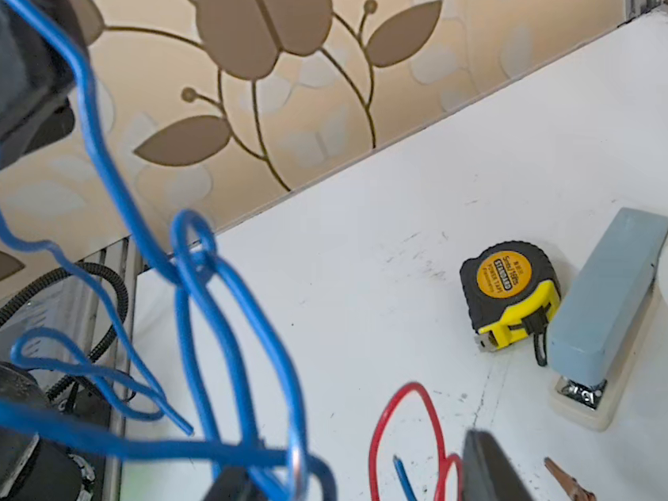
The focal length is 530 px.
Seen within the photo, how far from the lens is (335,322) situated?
1.581ft

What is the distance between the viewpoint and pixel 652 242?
0.352 m

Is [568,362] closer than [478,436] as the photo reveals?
No

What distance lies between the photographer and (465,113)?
0.612m

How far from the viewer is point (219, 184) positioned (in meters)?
0.683

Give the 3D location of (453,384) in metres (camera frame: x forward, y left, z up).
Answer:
(0.403, -0.089, -0.088)

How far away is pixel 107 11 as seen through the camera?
0.532m

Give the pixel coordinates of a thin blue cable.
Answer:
(120,445)

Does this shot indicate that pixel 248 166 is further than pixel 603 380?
Yes

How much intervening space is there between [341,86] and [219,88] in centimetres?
14.8

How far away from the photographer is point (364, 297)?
489mm

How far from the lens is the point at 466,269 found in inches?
16.82

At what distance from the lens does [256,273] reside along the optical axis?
56.6 centimetres

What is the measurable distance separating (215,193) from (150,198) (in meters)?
0.078

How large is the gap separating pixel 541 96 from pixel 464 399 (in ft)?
1.158

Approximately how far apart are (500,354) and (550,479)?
8.5 cm

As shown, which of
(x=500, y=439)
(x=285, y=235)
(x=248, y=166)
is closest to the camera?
(x=500, y=439)

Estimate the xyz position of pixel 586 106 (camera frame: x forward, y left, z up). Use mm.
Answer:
(543, -272, 145)
